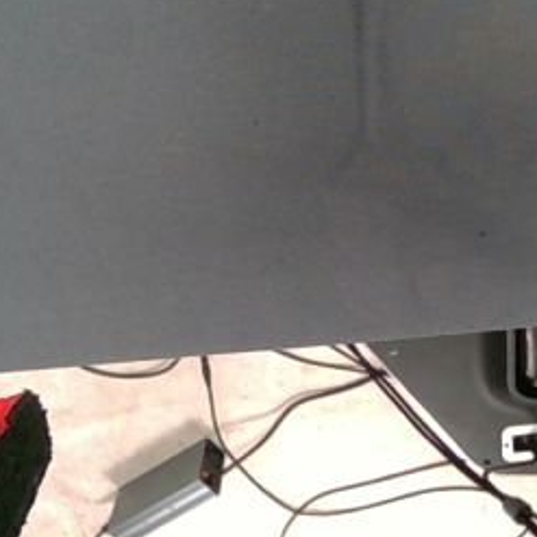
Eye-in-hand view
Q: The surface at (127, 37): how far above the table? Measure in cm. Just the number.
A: 0.0
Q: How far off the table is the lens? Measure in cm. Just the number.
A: 22.0
